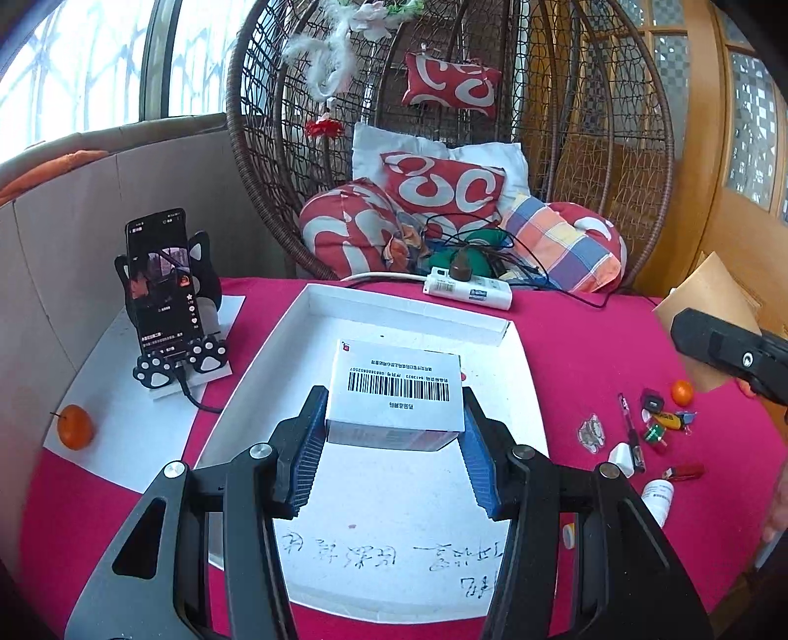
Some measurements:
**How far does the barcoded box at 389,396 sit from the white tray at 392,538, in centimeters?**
15.0 cm

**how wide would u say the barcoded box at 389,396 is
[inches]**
1.8 in

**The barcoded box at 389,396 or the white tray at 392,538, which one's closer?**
the barcoded box

